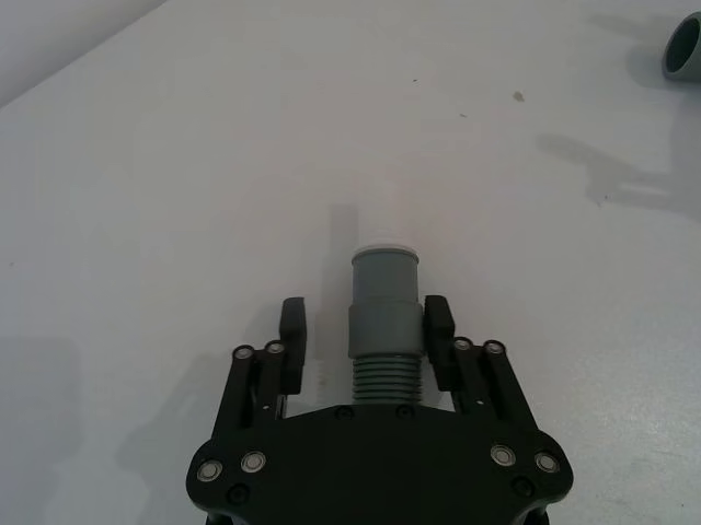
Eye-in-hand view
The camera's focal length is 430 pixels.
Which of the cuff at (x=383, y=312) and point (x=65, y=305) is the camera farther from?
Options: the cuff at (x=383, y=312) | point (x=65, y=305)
point (x=65, y=305)
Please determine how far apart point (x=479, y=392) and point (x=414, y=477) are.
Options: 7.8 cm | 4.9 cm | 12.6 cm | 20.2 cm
4.9 cm
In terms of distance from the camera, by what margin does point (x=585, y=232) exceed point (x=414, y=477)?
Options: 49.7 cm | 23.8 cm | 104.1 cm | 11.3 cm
11.3 cm
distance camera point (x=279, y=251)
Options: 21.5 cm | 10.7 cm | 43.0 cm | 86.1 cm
21.5 cm
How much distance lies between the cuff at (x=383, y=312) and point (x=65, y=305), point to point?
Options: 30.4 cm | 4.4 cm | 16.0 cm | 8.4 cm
16.0 cm
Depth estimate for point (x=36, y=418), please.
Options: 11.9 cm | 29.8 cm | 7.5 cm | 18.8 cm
18.8 cm
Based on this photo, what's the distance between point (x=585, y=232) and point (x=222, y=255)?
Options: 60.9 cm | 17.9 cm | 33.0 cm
17.9 cm
